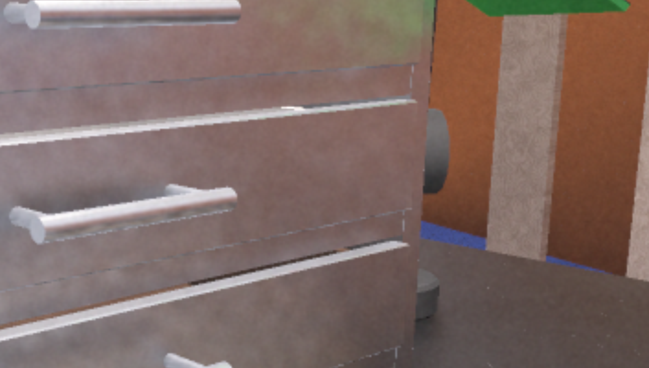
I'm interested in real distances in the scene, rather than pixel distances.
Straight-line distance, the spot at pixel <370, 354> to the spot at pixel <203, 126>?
~20.1 centimeters

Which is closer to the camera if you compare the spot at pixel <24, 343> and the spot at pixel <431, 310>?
the spot at pixel <24, 343>

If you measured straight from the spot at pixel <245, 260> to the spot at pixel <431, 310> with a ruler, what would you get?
~54.6 centimeters

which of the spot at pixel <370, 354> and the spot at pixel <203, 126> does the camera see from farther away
the spot at pixel <370, 354>

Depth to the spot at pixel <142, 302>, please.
~52.3 centimeters

